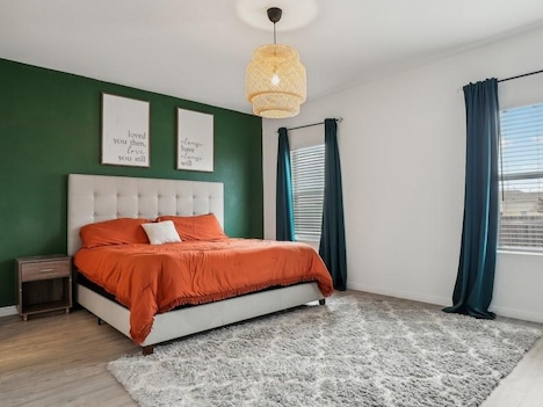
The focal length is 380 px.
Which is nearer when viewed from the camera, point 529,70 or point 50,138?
point 529,70

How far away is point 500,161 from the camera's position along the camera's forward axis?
338 cm

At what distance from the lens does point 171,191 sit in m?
4.79

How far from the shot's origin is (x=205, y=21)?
120 inches

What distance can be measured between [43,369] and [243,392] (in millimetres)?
1352

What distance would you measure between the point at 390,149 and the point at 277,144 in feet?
6.09

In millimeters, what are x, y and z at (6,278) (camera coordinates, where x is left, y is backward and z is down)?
(2560, -3734, 736)

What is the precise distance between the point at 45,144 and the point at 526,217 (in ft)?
15.5

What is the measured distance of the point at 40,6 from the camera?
2856 mm

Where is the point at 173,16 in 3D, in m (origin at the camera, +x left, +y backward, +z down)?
(0.75, -2.98, -1.43)

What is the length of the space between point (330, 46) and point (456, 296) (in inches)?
104

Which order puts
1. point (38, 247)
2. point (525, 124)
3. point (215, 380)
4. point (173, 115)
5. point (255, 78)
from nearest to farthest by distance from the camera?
point (215, 380), point (255, 78), point (525, 124), point (38, 247), point (173, 115)

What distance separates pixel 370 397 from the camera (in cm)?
191

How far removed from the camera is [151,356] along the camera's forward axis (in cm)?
256

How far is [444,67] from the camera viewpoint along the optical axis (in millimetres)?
3759

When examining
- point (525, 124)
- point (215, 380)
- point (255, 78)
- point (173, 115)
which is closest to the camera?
point (215, 380)

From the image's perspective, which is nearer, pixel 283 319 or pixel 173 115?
pixel 283 319

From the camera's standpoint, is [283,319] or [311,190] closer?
[283,319]

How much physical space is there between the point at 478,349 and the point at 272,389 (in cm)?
150

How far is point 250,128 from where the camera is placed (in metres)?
5.86

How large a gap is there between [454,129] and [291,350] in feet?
8.76

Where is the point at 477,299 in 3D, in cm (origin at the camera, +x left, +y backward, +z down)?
(-187, -329, 88)

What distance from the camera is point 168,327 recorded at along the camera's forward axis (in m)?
2.72
